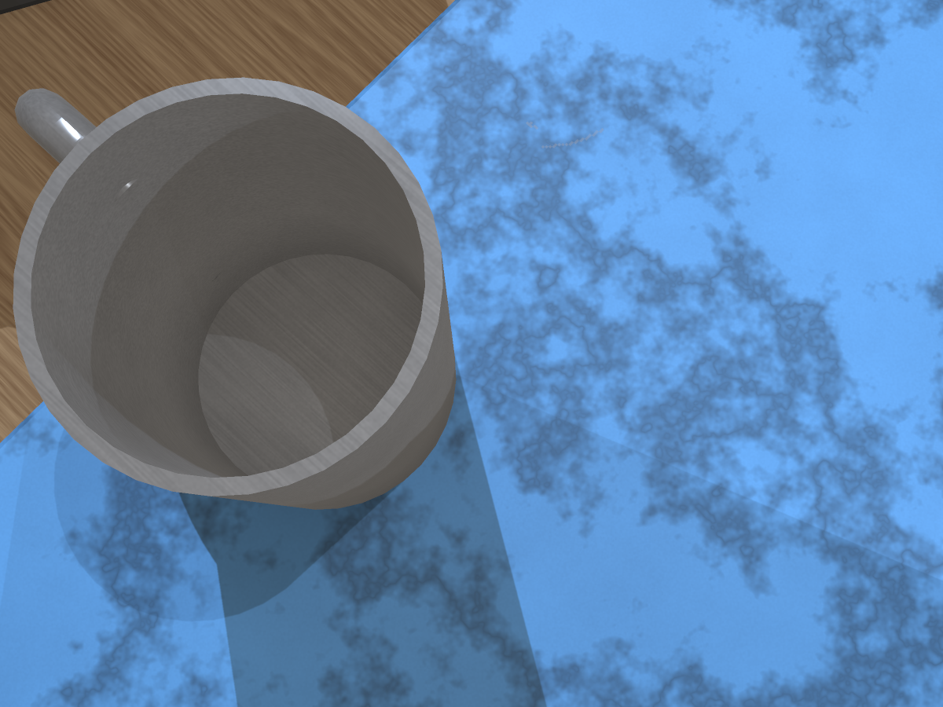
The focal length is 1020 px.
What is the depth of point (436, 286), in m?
0.171
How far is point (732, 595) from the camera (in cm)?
26.8
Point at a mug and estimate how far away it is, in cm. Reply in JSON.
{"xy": [236, 294], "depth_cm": 27.9}
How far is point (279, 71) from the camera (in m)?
1.297
